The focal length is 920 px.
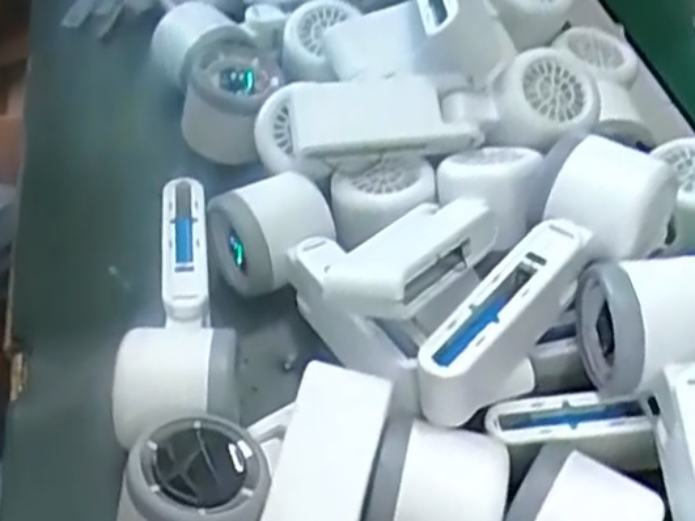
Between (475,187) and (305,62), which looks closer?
(475,187)

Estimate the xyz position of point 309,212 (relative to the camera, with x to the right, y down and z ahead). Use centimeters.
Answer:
(-2.1, -2.7, 51.0)

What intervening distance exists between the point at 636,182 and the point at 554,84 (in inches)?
4.02

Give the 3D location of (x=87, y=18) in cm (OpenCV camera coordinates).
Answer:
(-21.2, -19.7, 74.0)

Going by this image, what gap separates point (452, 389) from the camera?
411mm

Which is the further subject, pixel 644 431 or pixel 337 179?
pixel 337 179

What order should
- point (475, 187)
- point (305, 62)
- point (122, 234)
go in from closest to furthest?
point (475, 187) → point (305, 62) → point (122, 234)

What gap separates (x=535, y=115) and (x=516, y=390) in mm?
160

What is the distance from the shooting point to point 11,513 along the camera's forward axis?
0.417 m

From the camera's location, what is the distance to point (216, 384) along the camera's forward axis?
430 mm

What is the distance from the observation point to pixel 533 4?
60.3 cm

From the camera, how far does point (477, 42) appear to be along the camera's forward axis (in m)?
0.507

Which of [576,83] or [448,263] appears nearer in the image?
[448,263]

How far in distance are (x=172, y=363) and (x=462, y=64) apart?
23.1 centimetres

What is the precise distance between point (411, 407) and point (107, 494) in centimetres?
14.3

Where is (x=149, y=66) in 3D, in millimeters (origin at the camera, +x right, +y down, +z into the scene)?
(-149, -146, 686)

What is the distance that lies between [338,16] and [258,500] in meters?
0.362

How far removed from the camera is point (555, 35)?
1.999 feet

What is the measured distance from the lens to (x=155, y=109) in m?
0.655

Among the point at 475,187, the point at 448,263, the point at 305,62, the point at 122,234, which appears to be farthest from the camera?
the point at 122,234

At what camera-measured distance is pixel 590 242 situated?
430 mm

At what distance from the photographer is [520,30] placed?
22.74 inches

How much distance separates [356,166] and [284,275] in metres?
0.075
